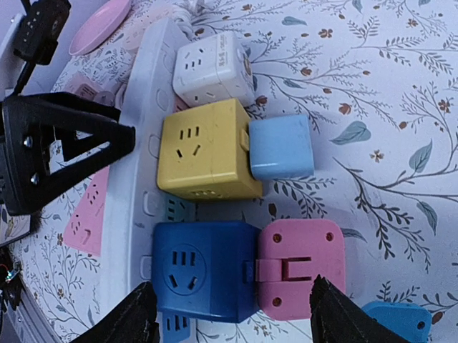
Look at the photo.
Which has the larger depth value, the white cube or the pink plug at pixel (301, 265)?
The white cube
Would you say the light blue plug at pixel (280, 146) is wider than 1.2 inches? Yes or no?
Yes
